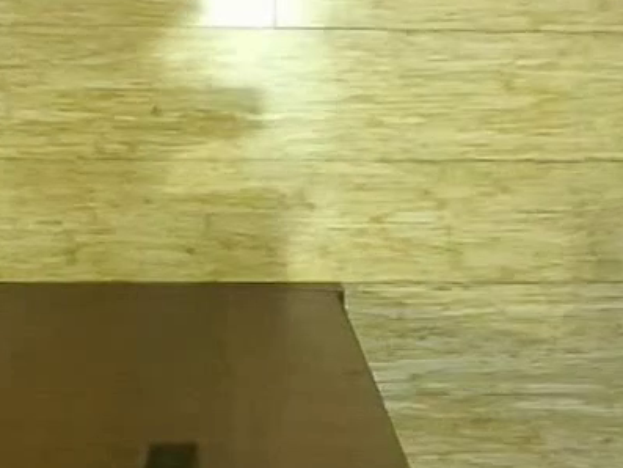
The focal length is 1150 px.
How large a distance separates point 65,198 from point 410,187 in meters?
0.38

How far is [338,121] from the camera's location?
1.28 metres

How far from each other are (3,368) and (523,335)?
64.4 centimetres

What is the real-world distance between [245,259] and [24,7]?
35.6 centimetres

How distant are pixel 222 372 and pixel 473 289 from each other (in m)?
0.44

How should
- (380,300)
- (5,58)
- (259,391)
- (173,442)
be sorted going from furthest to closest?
1. (380,300)
2. (5,58)
3. (259,391)
4. (173,442)

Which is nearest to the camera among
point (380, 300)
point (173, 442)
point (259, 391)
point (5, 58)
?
point (173, 442)

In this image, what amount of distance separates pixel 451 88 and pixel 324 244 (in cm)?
22.0

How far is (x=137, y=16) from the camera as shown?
48.43 inches

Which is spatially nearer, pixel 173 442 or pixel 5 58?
pixel 173 442

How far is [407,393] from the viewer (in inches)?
54.08

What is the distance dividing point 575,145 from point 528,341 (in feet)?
0.78

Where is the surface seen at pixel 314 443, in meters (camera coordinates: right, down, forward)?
(0.002, 0.157, 0.852)

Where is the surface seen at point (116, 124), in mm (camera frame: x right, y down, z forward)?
(-210, -115, 1254)

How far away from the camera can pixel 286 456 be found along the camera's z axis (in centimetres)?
82.9

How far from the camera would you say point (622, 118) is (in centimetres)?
131.6

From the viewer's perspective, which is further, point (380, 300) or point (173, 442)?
point (380, 300)

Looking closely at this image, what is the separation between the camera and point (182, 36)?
1241 mm

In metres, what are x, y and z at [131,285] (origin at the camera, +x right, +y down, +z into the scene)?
(-0.201, 0.058, 1.276)

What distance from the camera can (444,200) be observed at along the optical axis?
1.32 metres

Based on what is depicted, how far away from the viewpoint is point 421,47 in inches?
50.05

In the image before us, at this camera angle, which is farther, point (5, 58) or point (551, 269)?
point (551, 269)

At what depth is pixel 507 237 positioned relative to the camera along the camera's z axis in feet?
4.39
